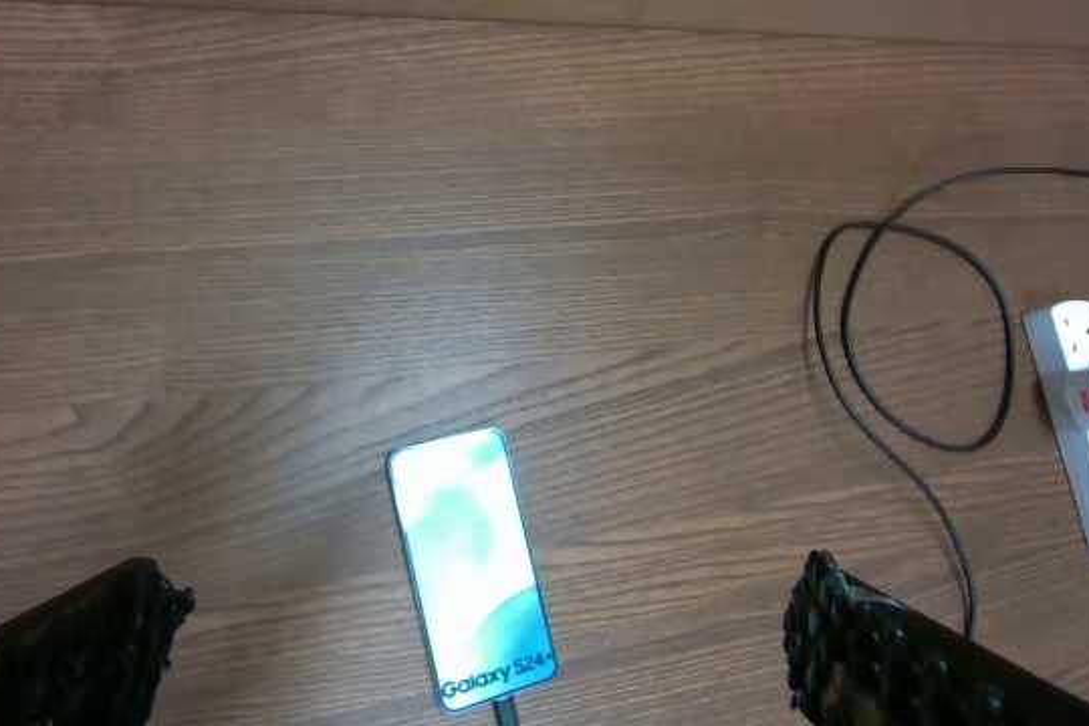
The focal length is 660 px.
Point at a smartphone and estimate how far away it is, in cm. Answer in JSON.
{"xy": [491, 648], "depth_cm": 39.4}
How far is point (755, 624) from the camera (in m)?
0.45
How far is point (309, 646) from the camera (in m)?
0.38
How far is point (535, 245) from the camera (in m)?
0.46
